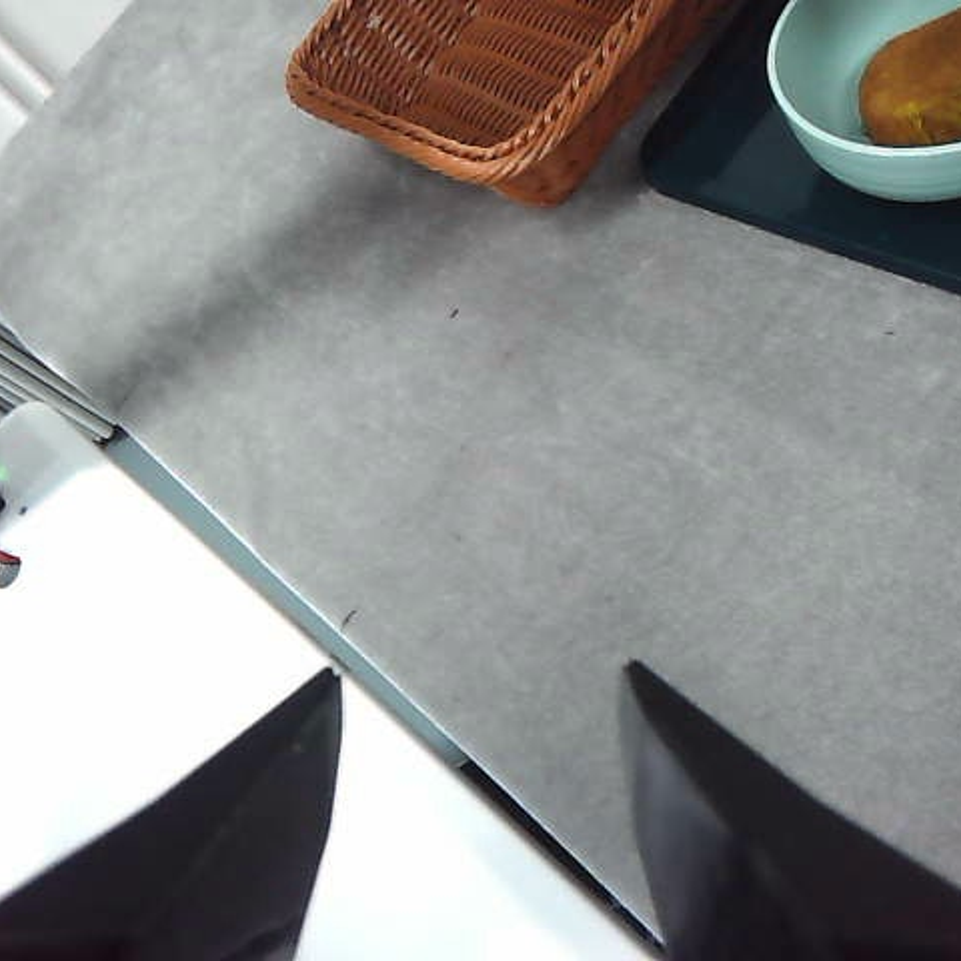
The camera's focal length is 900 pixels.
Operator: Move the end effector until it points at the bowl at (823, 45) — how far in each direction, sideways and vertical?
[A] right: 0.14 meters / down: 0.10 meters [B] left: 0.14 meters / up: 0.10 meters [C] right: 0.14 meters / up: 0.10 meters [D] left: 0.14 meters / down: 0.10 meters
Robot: C
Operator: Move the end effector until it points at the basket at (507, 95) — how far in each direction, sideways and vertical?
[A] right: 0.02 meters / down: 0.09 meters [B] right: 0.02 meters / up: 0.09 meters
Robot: B
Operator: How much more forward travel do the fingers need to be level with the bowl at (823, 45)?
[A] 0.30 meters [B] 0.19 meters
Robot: A
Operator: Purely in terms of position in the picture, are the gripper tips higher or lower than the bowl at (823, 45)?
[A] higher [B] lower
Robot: B
